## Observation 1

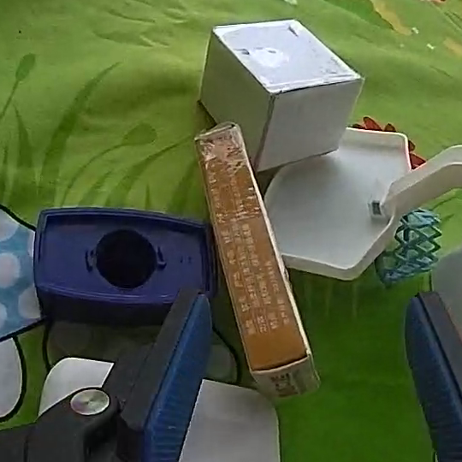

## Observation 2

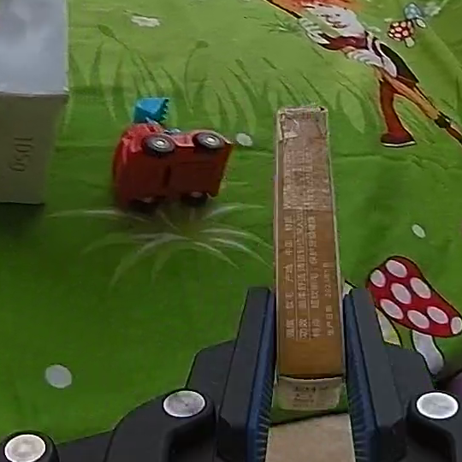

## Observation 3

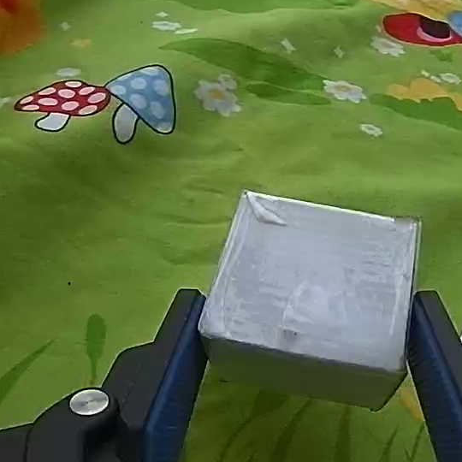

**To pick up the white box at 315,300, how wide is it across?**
4.3 cm

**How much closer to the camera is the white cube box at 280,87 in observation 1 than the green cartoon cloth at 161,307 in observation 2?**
4.2 cm

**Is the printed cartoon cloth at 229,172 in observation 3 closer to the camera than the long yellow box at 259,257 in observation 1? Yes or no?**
No

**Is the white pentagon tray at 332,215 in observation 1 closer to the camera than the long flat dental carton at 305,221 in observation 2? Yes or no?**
No

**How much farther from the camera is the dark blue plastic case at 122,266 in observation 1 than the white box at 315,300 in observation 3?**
2.3 cm

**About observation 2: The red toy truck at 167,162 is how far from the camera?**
23.5 cm

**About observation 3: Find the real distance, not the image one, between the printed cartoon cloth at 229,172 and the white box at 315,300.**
9.2 cm

